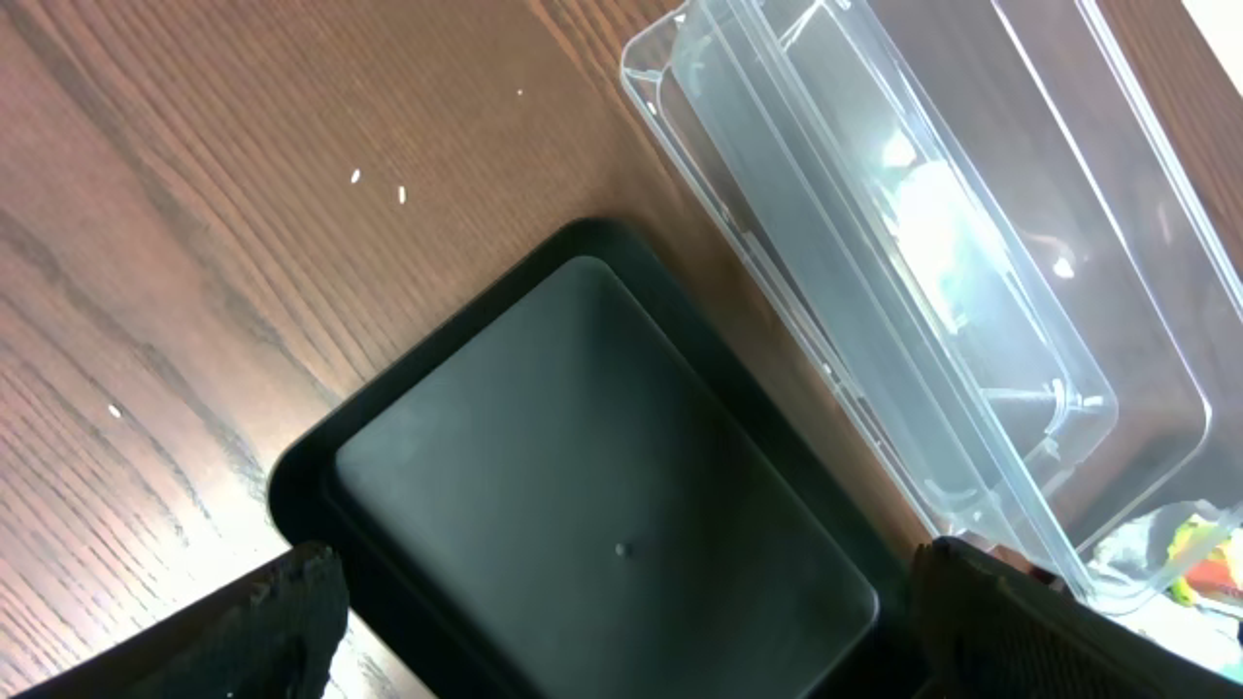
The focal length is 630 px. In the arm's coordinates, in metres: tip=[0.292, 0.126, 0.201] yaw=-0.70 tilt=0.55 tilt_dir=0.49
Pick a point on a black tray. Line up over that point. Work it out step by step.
Black tray: at (597, 532)
Where the gripper would land: (523, 445)
Offset right in the picture: about 0.035 m
Offset up in the picture: about -0.042 m
Picture right, in the arm's axes = (cos(yaw), sin(yaw)) = (cos(-0.70), sin(-0.70)) = (0.765, -0.644)
Picture up, in the arm's axes = (-sin(yaw), cos(yaw)) = (0.644, 0.765)
Move = offset right * picture right + offset up * picture up = 0.035 * (0.765, -0.644) + (-0.042) * (0.644, 0.765) = (0.000, -0.055) m
New position = tip + move = (0.292, 0.126) + (0.000, -0.055) = (0.292, 0.071) m
Distance to move = sqrt(0.000^2 + (-0.055)^2) = 0.055 m
Already lined up (within 0.02 m)? 0.055 >= 0.02, so no
